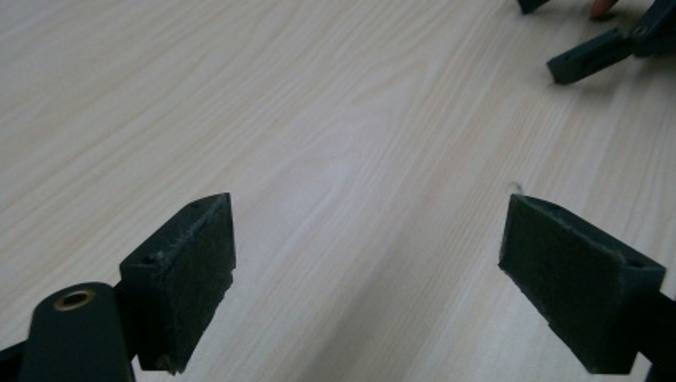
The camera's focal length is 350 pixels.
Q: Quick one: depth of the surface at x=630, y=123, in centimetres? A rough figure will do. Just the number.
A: 22
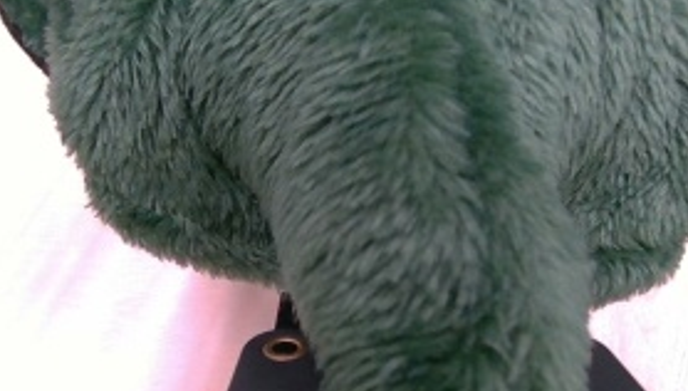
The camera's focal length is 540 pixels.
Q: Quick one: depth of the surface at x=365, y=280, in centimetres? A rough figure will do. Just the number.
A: 6
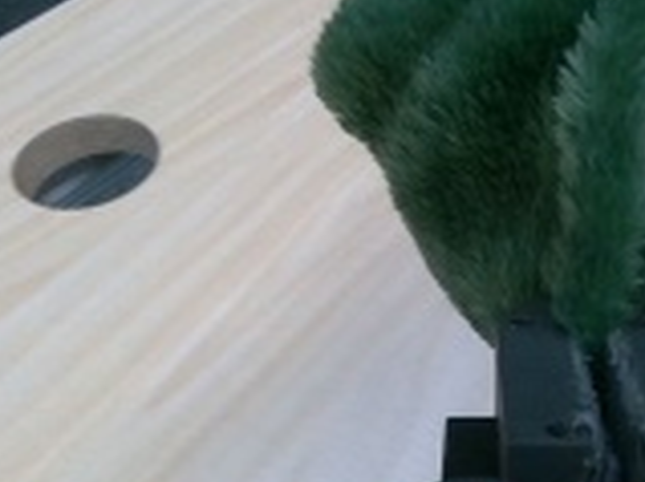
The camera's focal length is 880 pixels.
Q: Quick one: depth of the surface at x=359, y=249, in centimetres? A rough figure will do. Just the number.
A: 30
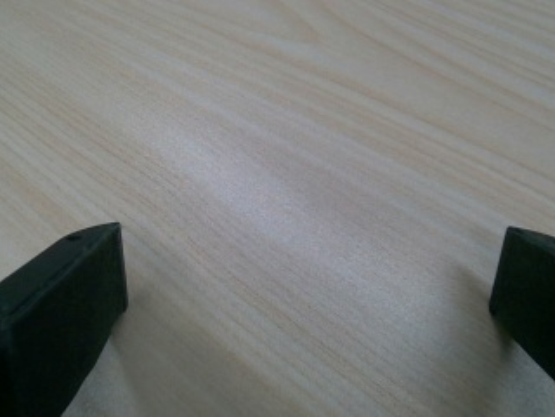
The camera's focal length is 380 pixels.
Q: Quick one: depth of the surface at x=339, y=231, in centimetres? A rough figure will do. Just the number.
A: 11
